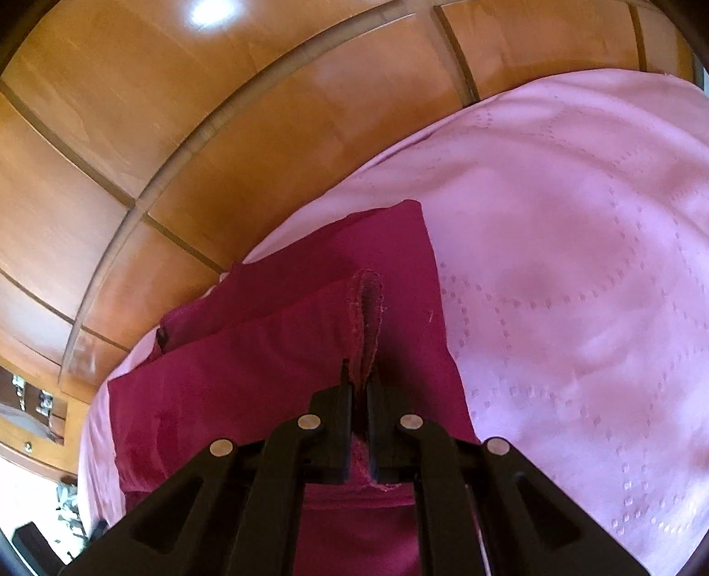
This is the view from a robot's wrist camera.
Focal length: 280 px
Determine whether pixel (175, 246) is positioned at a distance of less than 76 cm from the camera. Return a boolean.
True

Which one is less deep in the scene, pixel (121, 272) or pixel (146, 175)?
Pixel (146, 175) is nearer.

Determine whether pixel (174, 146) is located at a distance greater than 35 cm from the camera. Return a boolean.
False

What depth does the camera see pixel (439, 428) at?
Depth: 7.0 cm.

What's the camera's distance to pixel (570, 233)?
The depth is 12.1 cm.

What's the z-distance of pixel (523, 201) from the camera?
It's 14.4 cm away.

